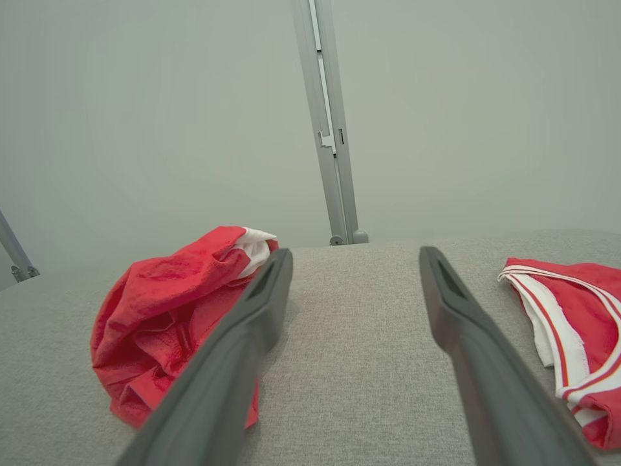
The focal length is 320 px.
- What's the distance from my viewpoint to the garment at pixel (169, 311)? (Unit: centimetres)
= 25.0
- Need the farther of the spot at (160, 433) and the spot at (103, 439) from the camera.
= spot at (103, 439)
- Find the real distance, not the image one, between the spot at (609, 326) and the garment at pixel (169, 311). (Unit: centimetres)
= 34.0
- quick check: the spot at (181, 115) or the spot at (610, 448) closer to cam?
= spot at (610, 448)
